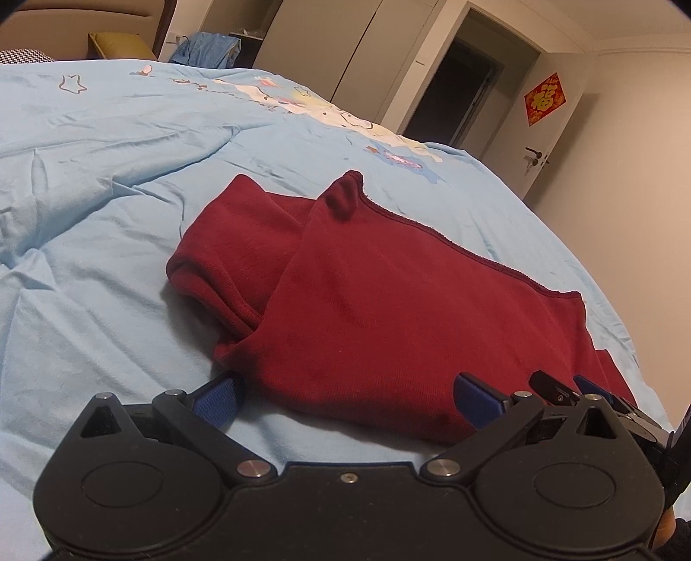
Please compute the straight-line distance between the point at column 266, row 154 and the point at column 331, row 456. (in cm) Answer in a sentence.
The estimated distance from the point at column 331, row 456 to the point at column 266, row 154 is 41.0 cm.
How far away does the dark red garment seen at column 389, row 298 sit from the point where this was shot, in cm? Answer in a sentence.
The dark red garment seen at column 389, row 298 is at a depth of 22.9 cm.
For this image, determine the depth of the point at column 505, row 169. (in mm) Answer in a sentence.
Measured from the camera, the point at column 505, row 169 is 2343 mm away.
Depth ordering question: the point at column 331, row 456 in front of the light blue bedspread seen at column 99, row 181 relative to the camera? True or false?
true
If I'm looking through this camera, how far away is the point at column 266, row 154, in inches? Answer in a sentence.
The range from the camera to the point at column 266, row 154 is 16.5 in.
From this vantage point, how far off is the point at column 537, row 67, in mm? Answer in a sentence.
In this image, the depth of the point at column 537, row 67 is roughly 2049 mm.
